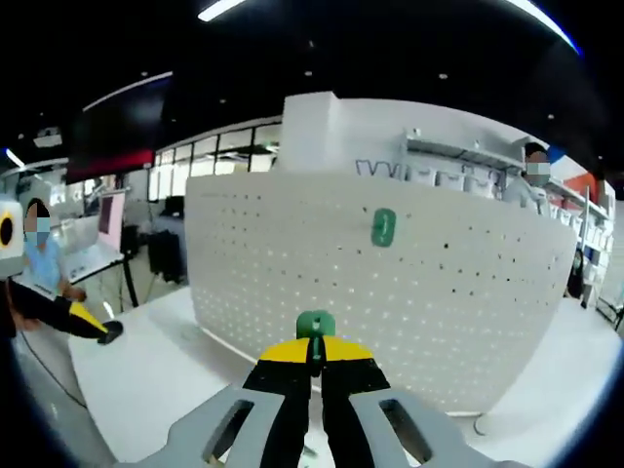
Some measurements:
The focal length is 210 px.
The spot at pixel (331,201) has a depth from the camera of 25.0 centimeters.
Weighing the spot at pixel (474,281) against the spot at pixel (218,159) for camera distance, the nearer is the spot at pixel (474,281).
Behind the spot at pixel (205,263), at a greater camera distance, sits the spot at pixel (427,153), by 172.1 centimeters.
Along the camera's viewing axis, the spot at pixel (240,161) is 380.2 centimeters out.
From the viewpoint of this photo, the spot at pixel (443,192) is 19.5 centimeters away.
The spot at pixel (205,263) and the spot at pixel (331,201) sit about 29.0 centimeters from each other.
